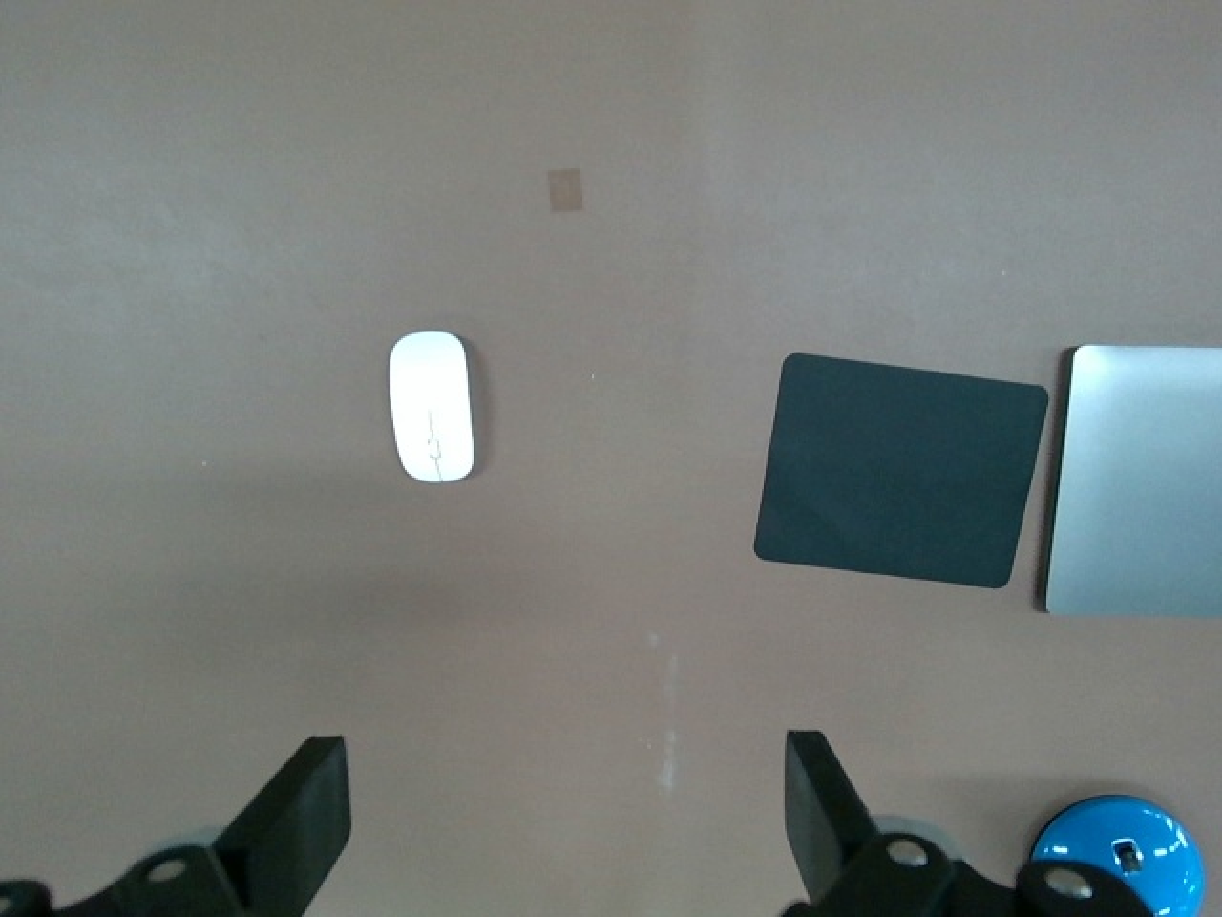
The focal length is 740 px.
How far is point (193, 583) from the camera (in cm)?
58.5
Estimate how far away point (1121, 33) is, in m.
0.51
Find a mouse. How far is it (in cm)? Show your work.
Position in the image: (430, 386)
Endpoints: (425, 330), (436, 481)
Span in pixels = √((436 − 425)² + (481 − 330)²) = 151 px
Actual span ≈ 11.3 cm
Depth = focal length × actual span / span in pixels = 740 × 11.3 / 151 = 55.4 cm
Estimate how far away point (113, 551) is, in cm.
58.0
